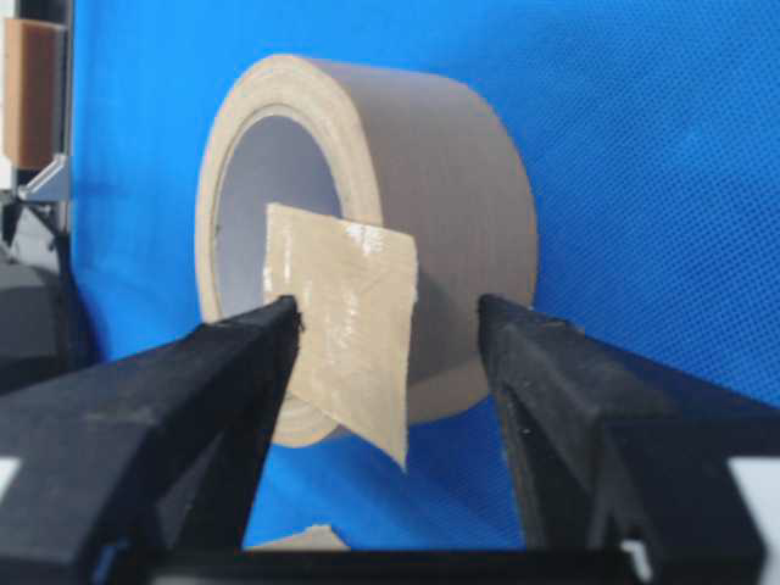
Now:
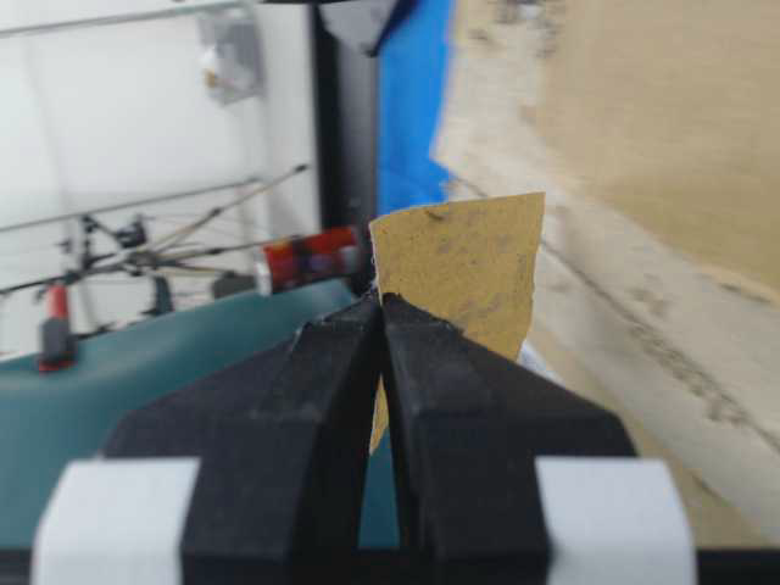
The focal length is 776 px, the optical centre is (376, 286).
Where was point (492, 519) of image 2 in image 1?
on the gripper
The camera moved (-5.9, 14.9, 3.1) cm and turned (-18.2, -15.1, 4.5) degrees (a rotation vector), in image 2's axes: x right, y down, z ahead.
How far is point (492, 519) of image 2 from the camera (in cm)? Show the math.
In image 1: it moves with the camera, so can't triangulate
Depth by eye ≈ 6.3 cm
